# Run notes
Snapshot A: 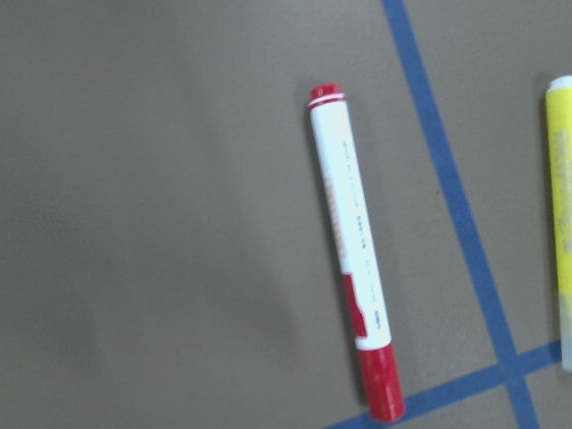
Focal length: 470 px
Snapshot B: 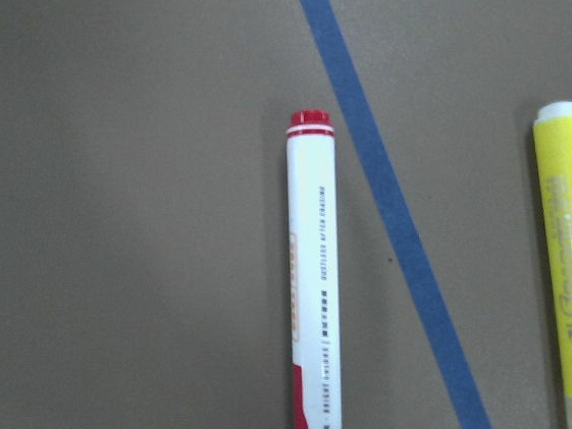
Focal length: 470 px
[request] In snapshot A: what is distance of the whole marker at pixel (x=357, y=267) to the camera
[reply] About 197 millimetres.
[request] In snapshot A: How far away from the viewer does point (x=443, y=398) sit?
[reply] About 210 millimetres.
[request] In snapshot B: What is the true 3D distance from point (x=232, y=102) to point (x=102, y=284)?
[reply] About 75 millimetres.
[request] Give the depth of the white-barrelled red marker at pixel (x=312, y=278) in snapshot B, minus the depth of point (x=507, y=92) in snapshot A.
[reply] -70 millimetres.
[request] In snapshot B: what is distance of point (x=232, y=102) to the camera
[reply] About 161 millimetres.
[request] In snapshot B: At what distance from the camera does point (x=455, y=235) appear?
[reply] About 161 millimetres.
